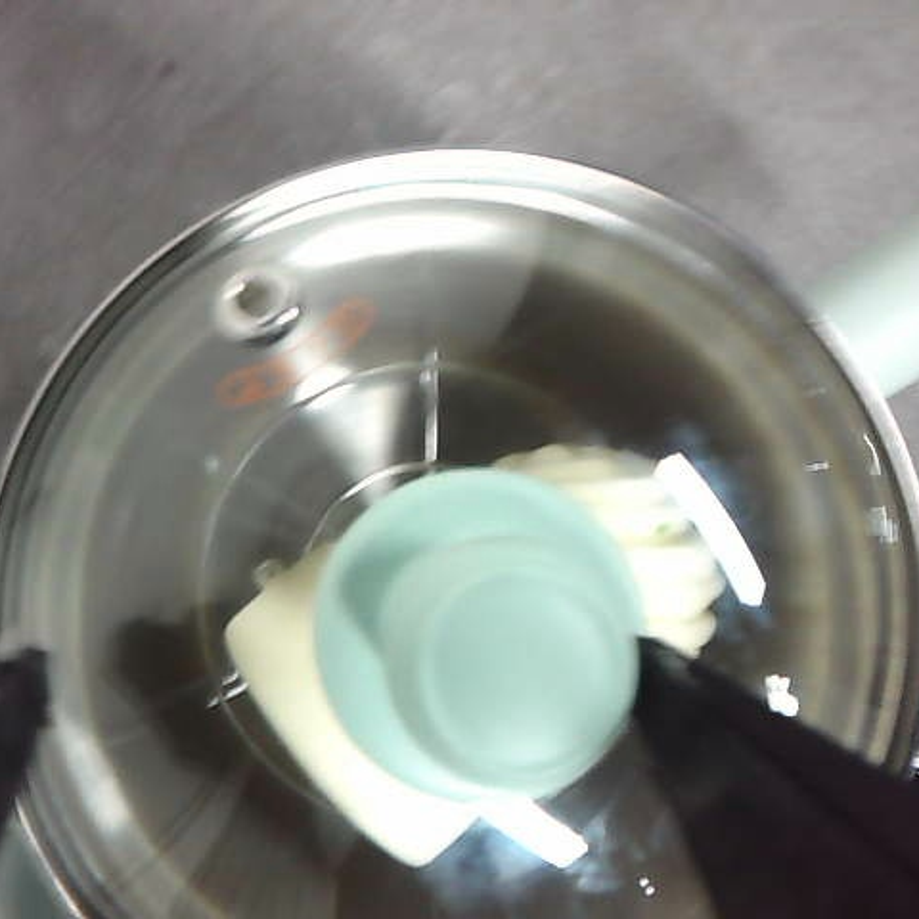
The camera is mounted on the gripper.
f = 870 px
How far are the gripper fingertips from the lid @ (385, 324)? Measure in millimeters. Digits only.
Answer: 67
